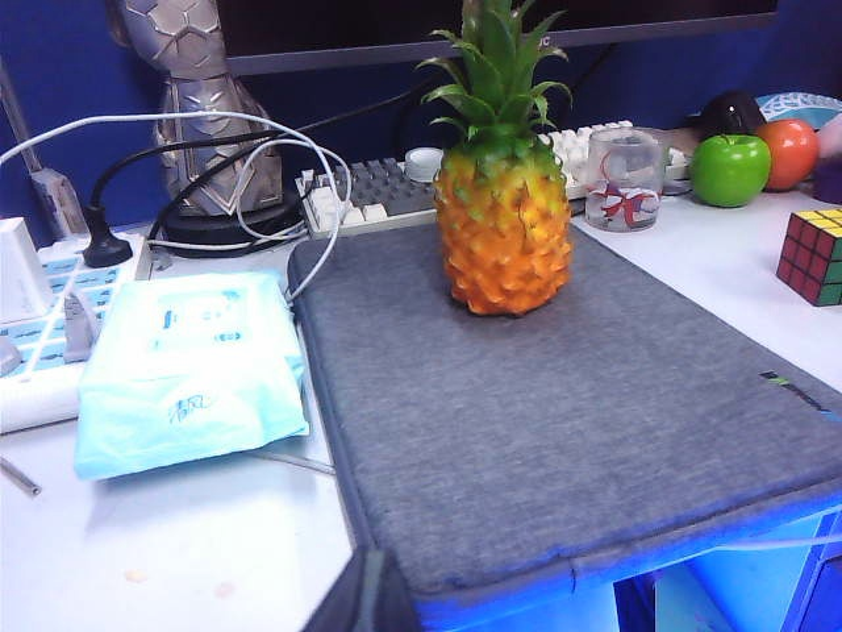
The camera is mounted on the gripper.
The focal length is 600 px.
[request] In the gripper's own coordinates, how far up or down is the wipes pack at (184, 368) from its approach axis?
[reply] 10.9 cm down
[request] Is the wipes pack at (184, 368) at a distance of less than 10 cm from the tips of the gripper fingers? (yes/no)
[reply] No
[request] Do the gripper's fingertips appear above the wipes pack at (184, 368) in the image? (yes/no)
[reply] No
